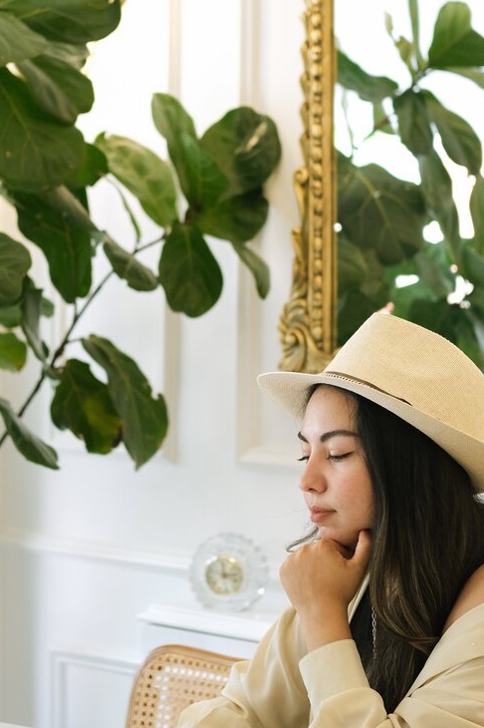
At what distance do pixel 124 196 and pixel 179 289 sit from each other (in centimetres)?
46

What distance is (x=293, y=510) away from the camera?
2.99m

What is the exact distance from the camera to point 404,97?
271 cm

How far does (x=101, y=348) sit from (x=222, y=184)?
1.36ft

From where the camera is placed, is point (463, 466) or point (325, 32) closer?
point (463, 466)

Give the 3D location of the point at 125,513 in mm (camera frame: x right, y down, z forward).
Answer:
(-269, 344, 3285)

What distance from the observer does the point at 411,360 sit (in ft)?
5.82

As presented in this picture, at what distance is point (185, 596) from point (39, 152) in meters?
1.16

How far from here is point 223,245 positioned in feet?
10.1

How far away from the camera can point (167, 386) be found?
317 cm

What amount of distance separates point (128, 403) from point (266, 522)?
48 cm

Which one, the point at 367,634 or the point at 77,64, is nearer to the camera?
the point at 367,634

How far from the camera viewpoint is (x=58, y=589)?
3.42m

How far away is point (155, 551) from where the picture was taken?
3216mm

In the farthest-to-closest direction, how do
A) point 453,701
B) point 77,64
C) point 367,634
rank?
point 77,64 → point 367,634 → point 453,701

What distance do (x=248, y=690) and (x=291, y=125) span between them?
1407mm

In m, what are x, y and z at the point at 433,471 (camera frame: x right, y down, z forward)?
(0.24, 0.13, 1.78)

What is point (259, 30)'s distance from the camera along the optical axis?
3.02 metres

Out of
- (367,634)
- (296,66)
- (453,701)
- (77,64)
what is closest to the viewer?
(453,701)

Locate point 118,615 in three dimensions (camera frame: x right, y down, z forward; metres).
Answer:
(-0.29, 0.58, 3.29)

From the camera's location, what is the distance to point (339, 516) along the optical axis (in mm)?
1803

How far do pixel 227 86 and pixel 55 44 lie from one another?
0.68 meters

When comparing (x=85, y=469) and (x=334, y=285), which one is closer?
(x=334, y=285)
